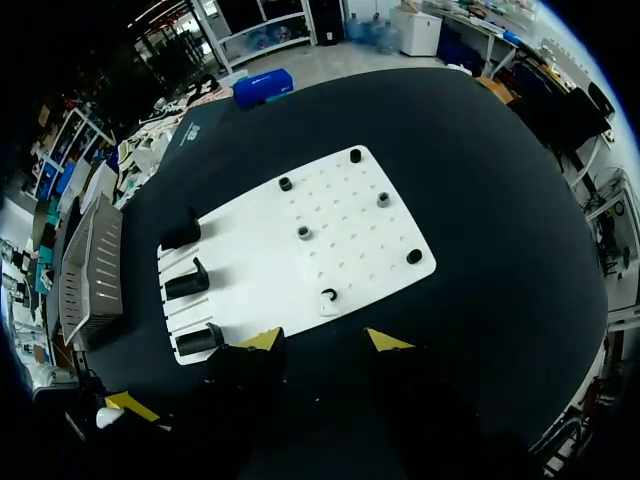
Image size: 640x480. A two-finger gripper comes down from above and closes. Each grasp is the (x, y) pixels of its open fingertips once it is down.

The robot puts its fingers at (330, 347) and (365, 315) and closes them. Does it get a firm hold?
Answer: No

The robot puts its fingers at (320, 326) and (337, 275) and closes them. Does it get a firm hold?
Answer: Yes

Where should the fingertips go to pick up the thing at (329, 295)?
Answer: [[310, 286], [350, 303]]

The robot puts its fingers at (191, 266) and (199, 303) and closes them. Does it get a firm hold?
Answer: Yes

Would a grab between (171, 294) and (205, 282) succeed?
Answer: No

